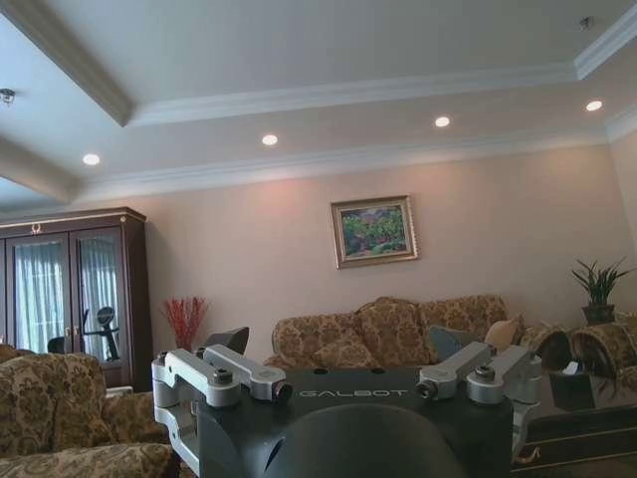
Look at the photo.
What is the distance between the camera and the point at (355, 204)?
154.3 inches.

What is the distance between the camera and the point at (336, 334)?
134.4 inches.

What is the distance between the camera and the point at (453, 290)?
151.4 inches.

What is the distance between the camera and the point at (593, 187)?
159.7 inches.

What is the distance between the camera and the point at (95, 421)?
75.6 inches.

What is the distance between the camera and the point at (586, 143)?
162.5 inches.

